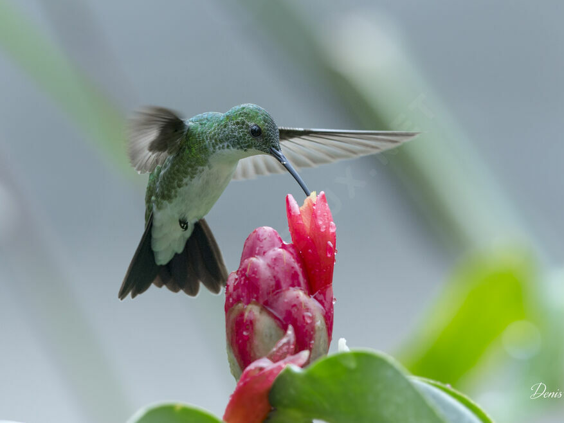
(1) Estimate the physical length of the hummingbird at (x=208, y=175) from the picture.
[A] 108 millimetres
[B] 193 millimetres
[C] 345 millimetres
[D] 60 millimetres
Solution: [A]
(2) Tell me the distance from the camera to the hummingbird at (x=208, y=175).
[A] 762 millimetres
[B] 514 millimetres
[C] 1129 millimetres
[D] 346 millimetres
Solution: [D]
